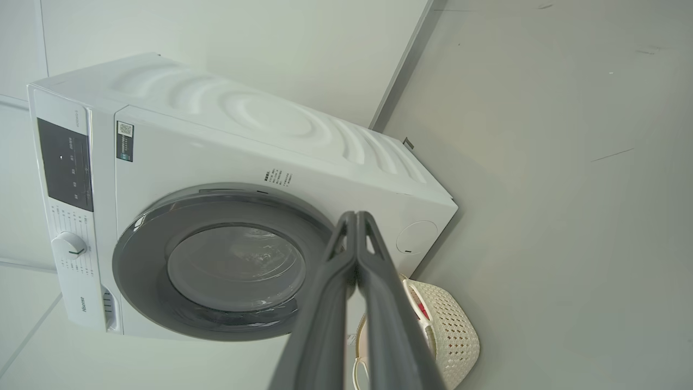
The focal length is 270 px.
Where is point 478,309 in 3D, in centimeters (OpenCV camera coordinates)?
(26.6, 23.2, 54.3)

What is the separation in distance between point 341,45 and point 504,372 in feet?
3.310

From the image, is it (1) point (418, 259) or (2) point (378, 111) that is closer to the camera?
(1) point (418, 259)

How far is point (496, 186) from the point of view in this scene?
58.4cm

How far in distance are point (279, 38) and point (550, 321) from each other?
102.7cm

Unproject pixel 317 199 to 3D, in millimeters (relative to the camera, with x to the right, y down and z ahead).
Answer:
(-59, 8, 520)

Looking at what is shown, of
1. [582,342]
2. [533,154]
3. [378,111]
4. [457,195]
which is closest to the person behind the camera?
[582,342]

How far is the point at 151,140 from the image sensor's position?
14.91 inches

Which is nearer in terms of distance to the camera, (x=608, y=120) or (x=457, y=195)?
(x=608, y=120)

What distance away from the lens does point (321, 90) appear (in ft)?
3.317

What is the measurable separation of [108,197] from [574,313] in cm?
71.8

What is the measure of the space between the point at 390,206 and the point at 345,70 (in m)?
0.652

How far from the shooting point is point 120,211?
0.409 metres

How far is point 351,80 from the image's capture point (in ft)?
3.323

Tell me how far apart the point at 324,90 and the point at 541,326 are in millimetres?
937

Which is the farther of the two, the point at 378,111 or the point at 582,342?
the point at 378,111

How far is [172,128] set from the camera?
0.392 meters

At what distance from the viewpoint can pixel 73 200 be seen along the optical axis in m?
0.385

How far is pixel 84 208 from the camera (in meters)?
0.395

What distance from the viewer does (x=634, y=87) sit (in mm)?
387

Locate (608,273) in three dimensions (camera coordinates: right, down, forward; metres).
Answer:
(0.366, 0.109, 0.363)

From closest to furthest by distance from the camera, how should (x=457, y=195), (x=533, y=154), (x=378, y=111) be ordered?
(x=533, y=154), (x=457, y=195), (x=378, y=111)

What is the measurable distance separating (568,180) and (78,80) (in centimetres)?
77.3
